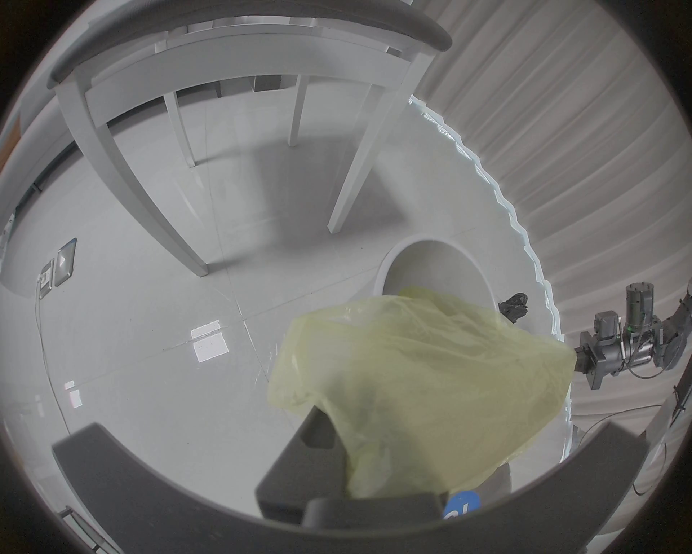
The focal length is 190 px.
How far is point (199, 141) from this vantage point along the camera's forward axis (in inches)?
17.43

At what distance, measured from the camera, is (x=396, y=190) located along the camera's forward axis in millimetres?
612

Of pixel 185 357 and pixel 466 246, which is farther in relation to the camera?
pixel 466 246

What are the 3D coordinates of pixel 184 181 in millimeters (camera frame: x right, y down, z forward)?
(-466, -277, 393)

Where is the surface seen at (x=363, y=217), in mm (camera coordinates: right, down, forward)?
(51, -175, 526)

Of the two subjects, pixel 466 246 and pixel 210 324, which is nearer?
pixel 210 324

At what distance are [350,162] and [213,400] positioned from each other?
772 millimetres

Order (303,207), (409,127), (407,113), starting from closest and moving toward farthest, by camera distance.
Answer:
(303,207), (409,127), (407,113)

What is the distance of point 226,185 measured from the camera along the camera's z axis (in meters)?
0.429

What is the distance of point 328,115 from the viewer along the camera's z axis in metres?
0.669

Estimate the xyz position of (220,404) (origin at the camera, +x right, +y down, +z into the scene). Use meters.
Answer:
(-0.253, 0.254, 0.286)

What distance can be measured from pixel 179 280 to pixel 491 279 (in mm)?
1017

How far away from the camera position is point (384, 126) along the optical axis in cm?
21.1

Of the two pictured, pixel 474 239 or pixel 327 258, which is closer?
pixel 327 258

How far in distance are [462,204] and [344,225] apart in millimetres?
626

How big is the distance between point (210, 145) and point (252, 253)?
0.456 metres

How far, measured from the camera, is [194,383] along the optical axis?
281mm

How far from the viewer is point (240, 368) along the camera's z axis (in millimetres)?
322

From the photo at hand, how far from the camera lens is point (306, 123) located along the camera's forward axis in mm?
608

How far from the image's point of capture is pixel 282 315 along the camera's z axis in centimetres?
38.0

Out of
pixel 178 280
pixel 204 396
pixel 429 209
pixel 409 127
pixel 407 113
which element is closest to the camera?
pixel 204 396

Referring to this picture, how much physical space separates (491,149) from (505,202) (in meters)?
0.368

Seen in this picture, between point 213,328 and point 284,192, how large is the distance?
0.386 meters
